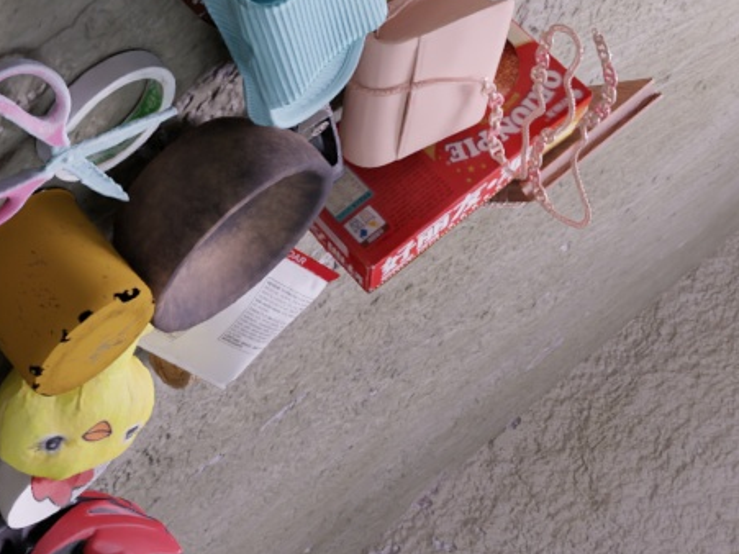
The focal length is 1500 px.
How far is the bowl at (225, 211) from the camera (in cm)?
101.6
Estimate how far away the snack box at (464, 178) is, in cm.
120.4
